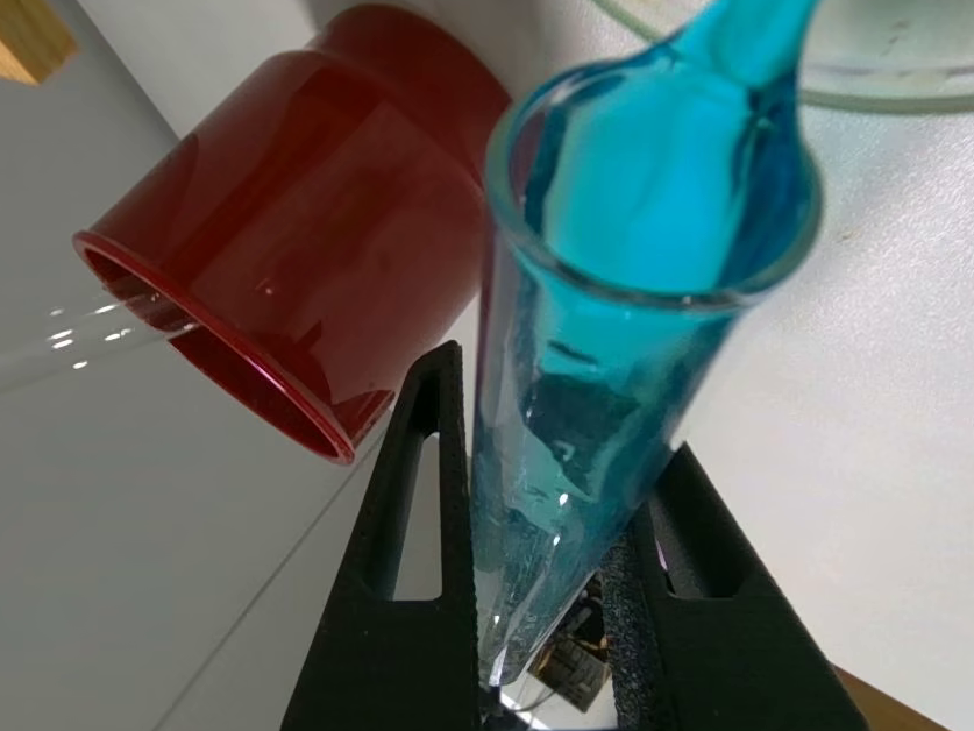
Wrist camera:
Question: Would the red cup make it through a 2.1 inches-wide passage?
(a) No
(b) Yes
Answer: a

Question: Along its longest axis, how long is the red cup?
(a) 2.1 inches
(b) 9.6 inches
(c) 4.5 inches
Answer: c

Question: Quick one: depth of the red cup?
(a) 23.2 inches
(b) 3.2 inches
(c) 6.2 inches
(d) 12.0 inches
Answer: c

